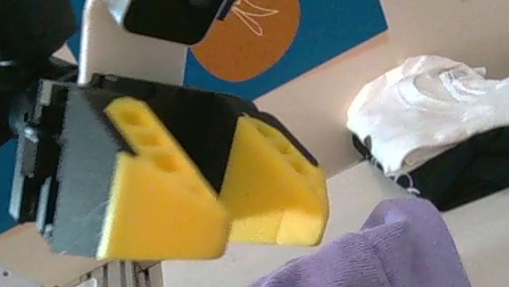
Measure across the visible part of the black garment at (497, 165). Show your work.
Actual size ≈ 6.2 cm
Opposite edges: (482, 133), (508, 187)
Apparent size = √((508 − 482)² + (187 − 133)²) = 60 px
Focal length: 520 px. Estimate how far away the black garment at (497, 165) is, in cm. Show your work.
Depth = focal length × actual size ÷ apparent size = 520 × 6.2 ÷ 60 = 53.7 cm
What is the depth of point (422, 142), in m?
0.566
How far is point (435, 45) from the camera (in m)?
0.766
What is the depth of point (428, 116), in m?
0.621
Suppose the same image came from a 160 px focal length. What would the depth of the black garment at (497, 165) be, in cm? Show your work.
Depth = focal length × actual size ÷ apparent size = 160 × 6.2 ÷ 60 = 16.5 cm
